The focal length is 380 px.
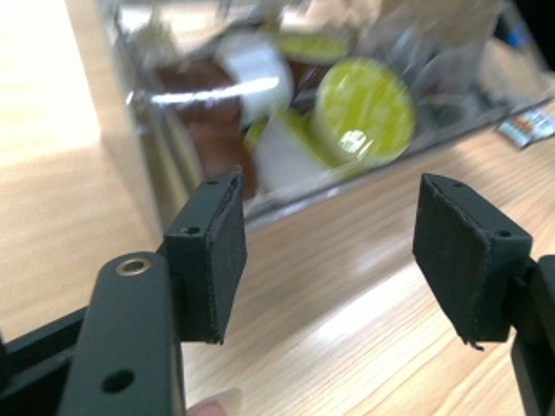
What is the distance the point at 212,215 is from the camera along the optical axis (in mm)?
85

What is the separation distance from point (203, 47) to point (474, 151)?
10.13 inches

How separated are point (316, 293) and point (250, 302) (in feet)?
0.12

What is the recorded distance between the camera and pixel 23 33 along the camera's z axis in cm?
35.3

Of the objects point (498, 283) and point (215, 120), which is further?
point (215, 120)

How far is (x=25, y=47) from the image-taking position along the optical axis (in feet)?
1.11

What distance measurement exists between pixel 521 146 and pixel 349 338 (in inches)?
10.47

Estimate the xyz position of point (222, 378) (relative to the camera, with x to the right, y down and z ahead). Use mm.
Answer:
(-26, 82, 182)

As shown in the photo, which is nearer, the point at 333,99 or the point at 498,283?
the point at 498,283

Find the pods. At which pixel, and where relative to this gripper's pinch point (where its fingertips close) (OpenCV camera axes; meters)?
(365, 111), offset (0.024, -0.049, 0.071)

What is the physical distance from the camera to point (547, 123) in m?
0.36

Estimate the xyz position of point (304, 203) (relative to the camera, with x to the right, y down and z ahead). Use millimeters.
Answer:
(12, -2, 162)

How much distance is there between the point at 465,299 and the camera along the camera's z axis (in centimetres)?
8.0

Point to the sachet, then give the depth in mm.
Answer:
(528, 129), 349 mm

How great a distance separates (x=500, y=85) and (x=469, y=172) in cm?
7.3

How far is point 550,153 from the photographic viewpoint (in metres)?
0.34

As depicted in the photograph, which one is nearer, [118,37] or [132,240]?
[118,37]

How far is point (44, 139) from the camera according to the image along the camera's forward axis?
0.885ft

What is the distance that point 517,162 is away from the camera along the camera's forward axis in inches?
12.87
